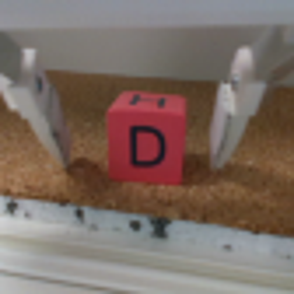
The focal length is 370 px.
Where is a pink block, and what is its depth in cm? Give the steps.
Position in the image: (145, 131)
Opposite edges: (110, 138), (183, 138)
Apparent size = 183 − 110 = 73 px
True size ≈ 3.3 cm
Depth = focal length × true size ÷ apparent size = 370 × 3.3 ÷ 73 = 16.7 cm
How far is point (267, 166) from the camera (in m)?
0.193
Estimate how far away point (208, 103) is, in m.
0.321
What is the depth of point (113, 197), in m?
0.157
